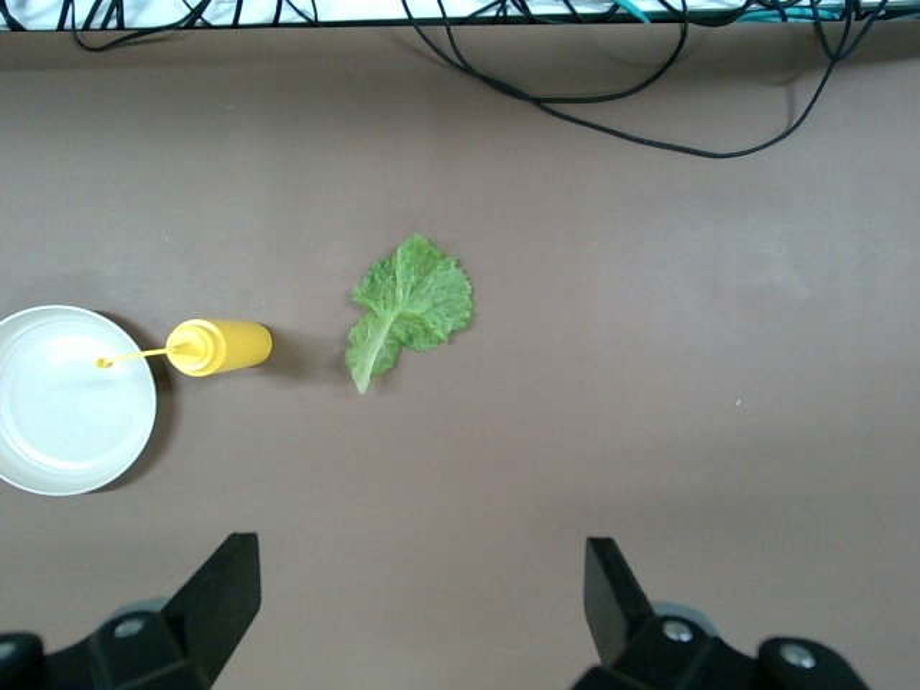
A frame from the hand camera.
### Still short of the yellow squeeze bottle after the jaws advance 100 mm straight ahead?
Yes.

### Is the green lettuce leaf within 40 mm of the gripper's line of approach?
No.

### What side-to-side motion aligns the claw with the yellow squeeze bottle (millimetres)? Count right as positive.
-189

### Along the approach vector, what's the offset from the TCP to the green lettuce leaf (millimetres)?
430

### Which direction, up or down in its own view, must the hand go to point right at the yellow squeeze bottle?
up

